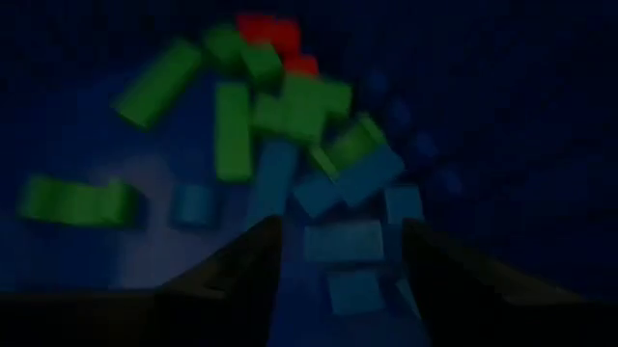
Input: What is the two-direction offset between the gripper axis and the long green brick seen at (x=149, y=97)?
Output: left 14.4 centimetres; up 2.5 centimetres
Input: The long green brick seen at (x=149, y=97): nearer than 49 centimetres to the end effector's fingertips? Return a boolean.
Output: true
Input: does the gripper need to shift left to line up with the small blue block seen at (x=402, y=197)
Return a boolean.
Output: false
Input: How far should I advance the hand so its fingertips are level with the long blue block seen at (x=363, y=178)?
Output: 12.7 centimetres
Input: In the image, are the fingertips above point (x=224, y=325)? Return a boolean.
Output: true
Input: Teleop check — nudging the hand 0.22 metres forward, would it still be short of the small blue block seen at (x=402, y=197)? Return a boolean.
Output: false
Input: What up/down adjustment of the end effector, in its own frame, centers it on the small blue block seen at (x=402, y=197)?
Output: down 4.2 centimetres
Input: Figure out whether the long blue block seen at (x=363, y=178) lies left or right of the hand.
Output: right
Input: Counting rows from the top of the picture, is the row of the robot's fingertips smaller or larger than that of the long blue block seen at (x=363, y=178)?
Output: larger
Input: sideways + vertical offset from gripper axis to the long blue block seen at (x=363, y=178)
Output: right 3.0 centimetres; down 3.1 centimetres
